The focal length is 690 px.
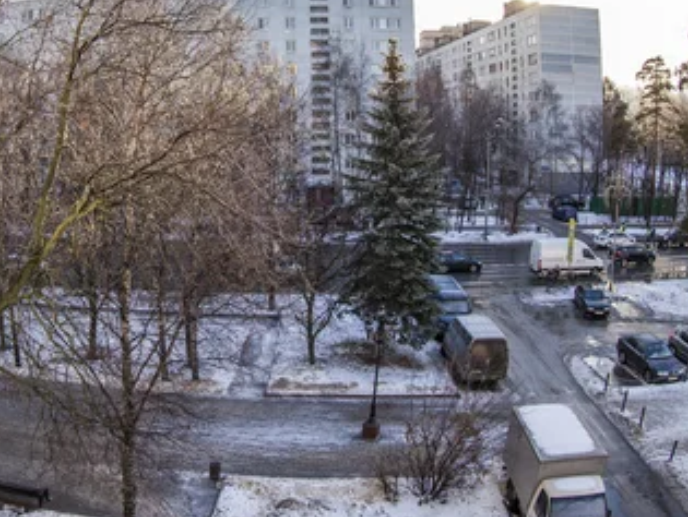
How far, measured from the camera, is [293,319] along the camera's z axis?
24879mm

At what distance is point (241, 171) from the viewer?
776 centimetres

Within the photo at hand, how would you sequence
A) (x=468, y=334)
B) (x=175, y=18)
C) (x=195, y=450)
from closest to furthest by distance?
(x=175, y=18), (x=195, y=450), (x=468, y=334)

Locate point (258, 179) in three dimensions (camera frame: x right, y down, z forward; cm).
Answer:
(-115, -106, 902)

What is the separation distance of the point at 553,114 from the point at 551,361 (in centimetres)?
5430

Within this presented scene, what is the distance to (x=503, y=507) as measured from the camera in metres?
14.4

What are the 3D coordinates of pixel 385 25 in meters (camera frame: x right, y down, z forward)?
(3.91, -22.60, 65.14)

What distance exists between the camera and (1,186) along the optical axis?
8.04m

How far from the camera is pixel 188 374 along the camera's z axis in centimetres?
2051

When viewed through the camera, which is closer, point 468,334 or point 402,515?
point 402,515

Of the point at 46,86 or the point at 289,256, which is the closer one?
the point at 46,86

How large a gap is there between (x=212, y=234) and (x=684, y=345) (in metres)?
19.1

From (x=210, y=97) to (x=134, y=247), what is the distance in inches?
191

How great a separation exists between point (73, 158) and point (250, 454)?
9.70 m

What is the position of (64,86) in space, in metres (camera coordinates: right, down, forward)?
(-2.83, -1.74, 6.58)

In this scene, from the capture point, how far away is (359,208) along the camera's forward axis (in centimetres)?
2137

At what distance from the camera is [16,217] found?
8.82 metres

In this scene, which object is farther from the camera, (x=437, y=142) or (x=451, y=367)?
(x=437, y=142)

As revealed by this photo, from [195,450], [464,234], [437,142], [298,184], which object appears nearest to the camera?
[195,450]

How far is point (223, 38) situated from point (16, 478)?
1121 cm

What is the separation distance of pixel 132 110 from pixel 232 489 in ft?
30.7

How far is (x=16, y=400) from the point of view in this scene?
17295mm

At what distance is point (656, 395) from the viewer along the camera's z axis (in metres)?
20.5
